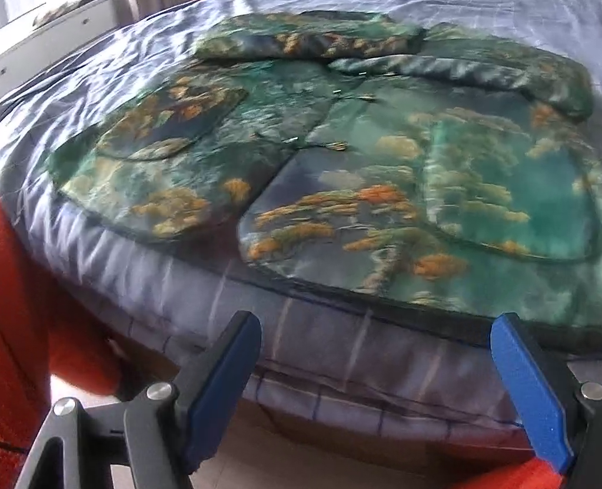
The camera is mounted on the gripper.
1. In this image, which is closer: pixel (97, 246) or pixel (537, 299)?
Pixel (537, 299).
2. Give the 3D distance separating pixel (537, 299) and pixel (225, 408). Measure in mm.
About 167 millimeters.
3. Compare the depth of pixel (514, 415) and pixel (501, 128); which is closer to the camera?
Pixel (514, 415).
